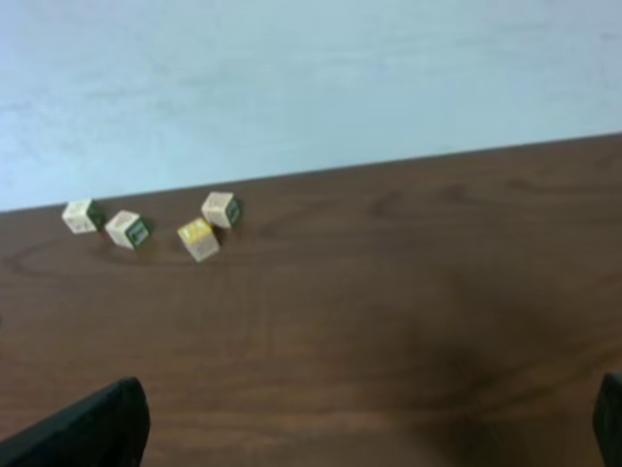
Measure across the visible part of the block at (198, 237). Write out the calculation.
Physical size ~ 4.1 cm
Opposite edges: (191, 223), (208, 256)
Apparent size = sqrt((208 - 191)**2 + (256 - 223)**2) = 37 px
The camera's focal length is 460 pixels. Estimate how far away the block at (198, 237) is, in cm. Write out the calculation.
Depth = focal length * physical size / apparent size = 460 * 4.1 / 37 = 51.0 cm
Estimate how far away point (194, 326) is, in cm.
44.8
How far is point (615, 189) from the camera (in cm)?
51.8
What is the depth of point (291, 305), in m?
0.45
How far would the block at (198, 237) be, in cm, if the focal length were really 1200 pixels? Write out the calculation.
Depth = focal length * physical size / apparent size = 1200 * 4.1 / 37 = 133.0 cm
